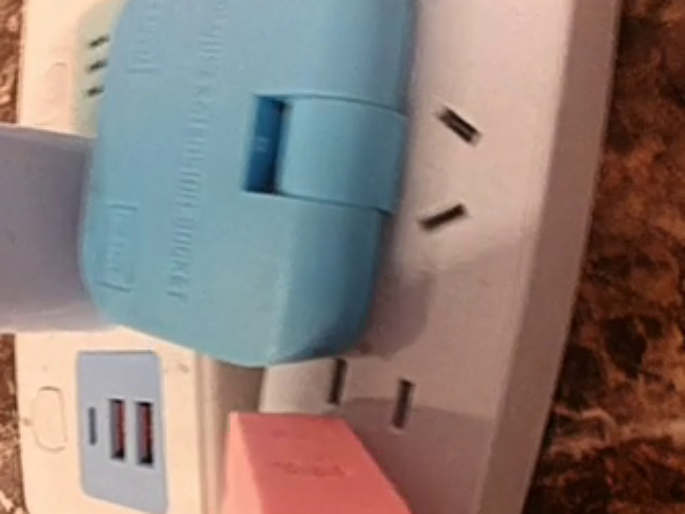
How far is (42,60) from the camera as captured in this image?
17.4 centimetres

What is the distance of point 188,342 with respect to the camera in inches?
4.17

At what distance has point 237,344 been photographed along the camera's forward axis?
3.95 inches

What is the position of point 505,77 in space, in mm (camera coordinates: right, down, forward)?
(23, -25, 95)

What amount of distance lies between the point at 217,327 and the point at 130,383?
4.7 cm

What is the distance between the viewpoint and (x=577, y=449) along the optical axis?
113 millimetres

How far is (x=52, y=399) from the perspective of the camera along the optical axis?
0.16m

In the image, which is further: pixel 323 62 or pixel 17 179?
pixel 17 179

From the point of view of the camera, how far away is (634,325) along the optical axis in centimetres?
10.8

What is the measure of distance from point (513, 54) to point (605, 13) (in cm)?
2.0

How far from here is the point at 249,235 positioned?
0.10 metres

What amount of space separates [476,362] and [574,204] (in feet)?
0.09

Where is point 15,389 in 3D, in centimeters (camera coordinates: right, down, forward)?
(-11.9, 4.8, 23.5)

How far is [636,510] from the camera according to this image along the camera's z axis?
0.10 metres

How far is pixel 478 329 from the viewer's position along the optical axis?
9.6 cm

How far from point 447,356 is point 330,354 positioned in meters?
0.02

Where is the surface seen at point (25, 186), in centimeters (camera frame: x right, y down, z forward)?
(-5.7, -1.4, 11.8)

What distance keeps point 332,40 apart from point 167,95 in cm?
3.1

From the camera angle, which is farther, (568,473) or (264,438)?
(568,473)
